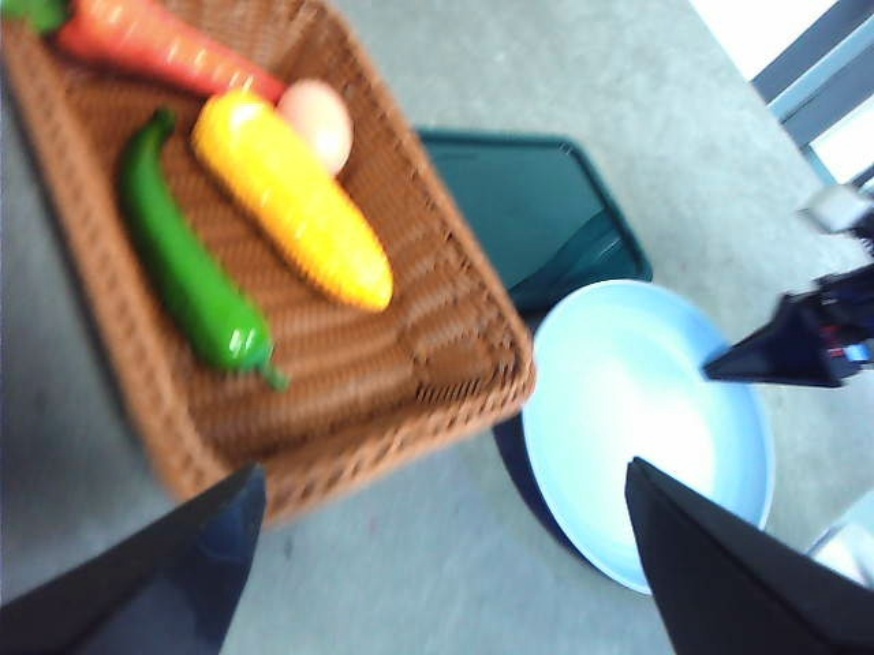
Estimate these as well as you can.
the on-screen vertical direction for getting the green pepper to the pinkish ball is up
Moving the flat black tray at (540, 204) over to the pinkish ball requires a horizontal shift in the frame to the left.
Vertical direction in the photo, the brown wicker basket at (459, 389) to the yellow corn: up.
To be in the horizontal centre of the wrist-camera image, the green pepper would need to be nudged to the right.
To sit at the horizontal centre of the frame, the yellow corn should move right.
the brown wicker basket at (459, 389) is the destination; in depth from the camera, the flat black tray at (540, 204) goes closer
